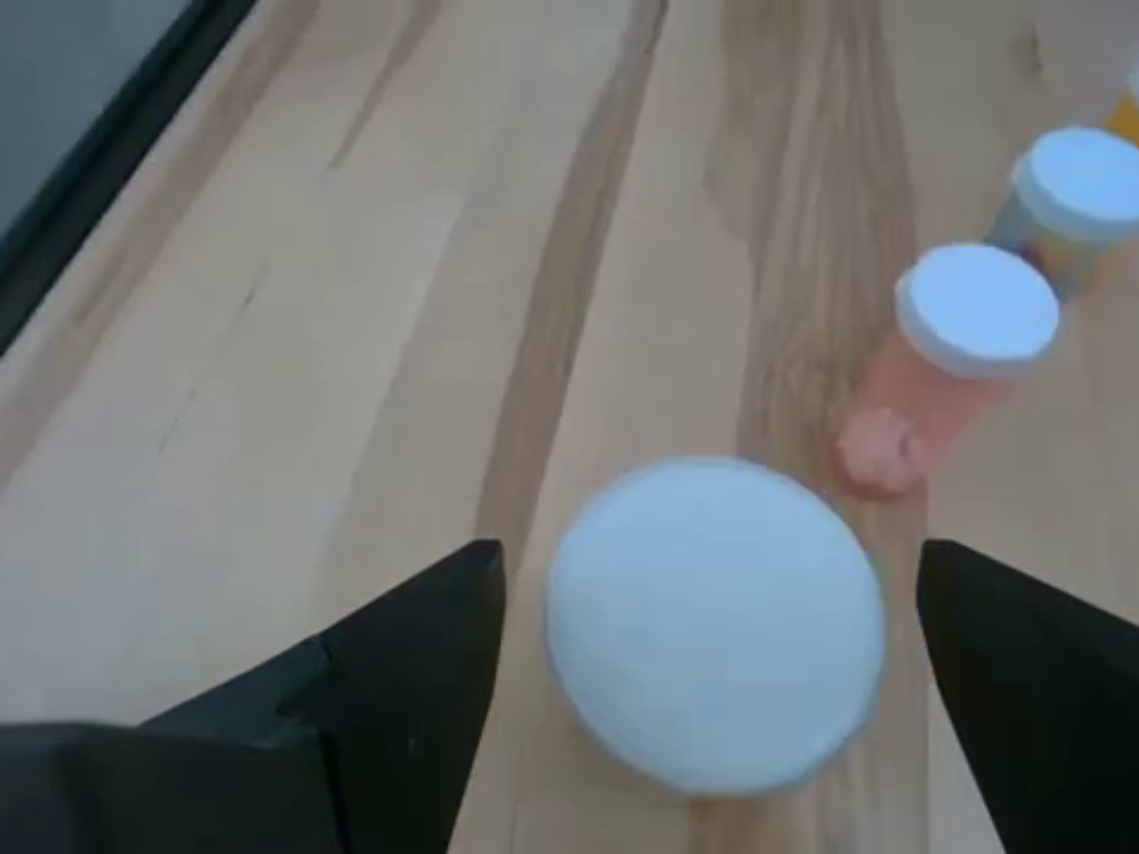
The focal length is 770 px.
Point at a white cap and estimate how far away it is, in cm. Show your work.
Location: (713, 584)
Edges: (546, 626), (883, 626)
Apparent size = 883 − 546 = 337 px
Real size ≈ 4.4 cm
Distance = focal length × real size ÷ apparent size = 770 × 4.4 ÷ 337 = 10.1 cm
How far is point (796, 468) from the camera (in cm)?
18.5
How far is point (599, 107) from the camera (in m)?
0.25
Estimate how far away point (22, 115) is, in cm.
141.5
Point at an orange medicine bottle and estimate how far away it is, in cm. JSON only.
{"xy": [976, 300], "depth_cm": 13.3}
